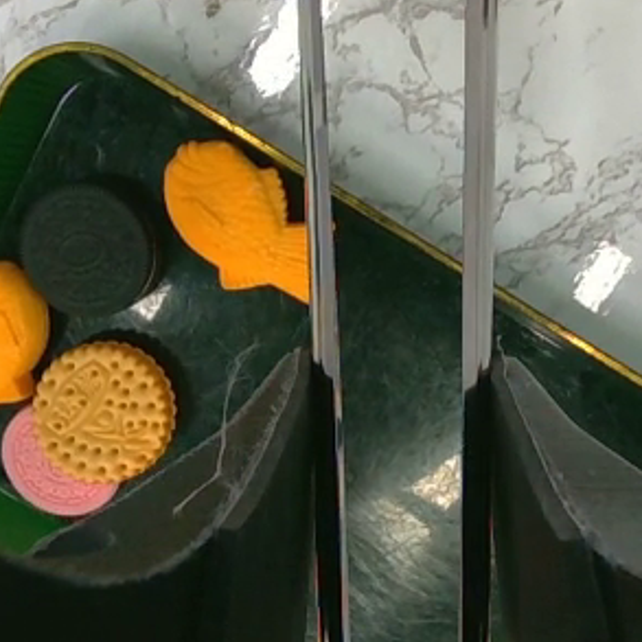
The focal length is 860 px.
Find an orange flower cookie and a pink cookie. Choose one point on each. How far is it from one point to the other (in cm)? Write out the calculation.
Orange flower cookie: pixel (104, 399), depth ≈ 28.9 cm
Pink cookie: pixel (60, 496), depth ≈ 30.8 cm
Gap across the image ≈ 4.5 cm
Depth gap = 30.8 - 28.9 = 1.9 cm
Straight-line distance = √(gap across the image² + depth gap²) = √(4.5² + 1.9²) = 4.9 cm
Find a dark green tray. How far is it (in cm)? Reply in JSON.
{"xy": [79, 112], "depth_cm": 28.3}
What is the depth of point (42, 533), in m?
0.314
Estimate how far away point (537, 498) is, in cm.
8.5
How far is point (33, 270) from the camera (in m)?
0.283
